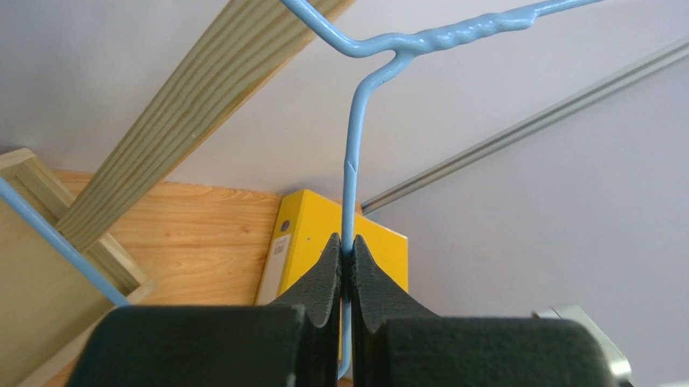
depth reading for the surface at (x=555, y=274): 728 mm
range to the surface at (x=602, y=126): 691 mm
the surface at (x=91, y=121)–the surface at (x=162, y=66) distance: 132 mm
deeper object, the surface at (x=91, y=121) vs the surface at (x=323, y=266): the surface at (x=91, y=121)
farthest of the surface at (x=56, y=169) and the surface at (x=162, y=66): the surface at (x=56, y=169)
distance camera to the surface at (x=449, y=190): 896 mm
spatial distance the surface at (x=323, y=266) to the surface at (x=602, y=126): 796 mm
